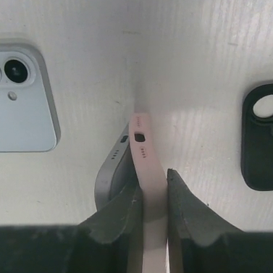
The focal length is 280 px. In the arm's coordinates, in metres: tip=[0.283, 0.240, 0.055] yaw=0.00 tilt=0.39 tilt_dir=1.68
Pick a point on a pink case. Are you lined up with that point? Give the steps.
Pink case: pixel (145, 175)
Spot straight below the gripper: (156, 175)
Gap right in the picture ~ -0.004 m
Gap up in the picture ~ 0.017 m
Picture right, in the arm's axes = (cos(yaw), sin(yaw)) = (cos(0.00), sin(0.00)) = (1.000, 0.000)
Picture up, in the arm's axes = (-sin(yaw), cos(yaw)) = (0.000, 1.000)
Move = gap right * picture right + gap up * picture up = -0.004 * (1.000, 0.000) + 0.017 * (0.000, 1.000) = (-0.004, 0.017) m
Target = tip + move = (0.283, 0.240) + (-0.004, 0.017) = (0.279, 0.257) m
Distance to move = sqrt((-0.004)**2 + 0.017**2) = 0.017 m
Lined up (within 0.02 m)? 0.017 < 0.02, so yes
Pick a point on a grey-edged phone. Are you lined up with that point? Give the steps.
Grey-edged phone: pixel (112, 172)
Spot straight below the gripper: (156, 175)
Gap right in the picture ~ -0.019 m
Gap up in the picture ~ 0.013 m
Picture right, in the arm's axes = (cos(yaw), sin(yaw)) = (cos(0.00), sin(0.00)) = (1.000, 0.000)
Picture up, in the arm's axes = (-sin(yaw), cos(yaw)) = (0.000, 1.000)
Move = gap right * picture right + gap up * picture up = -0.019 * (1.000, 0.000) + 0.013 * (0.000, 1.000) = (-0.019, 0.013) m
Target = tip + move = (0.283, 0.240) + (-0.019, 0.013) = (0.264, 0.253) m
Distance to move = sqrt((-0.019)**2 + 0.013**2) = 0.023 m
Lined up (within 0.02 m)? 0.023 >= 0.02, so no
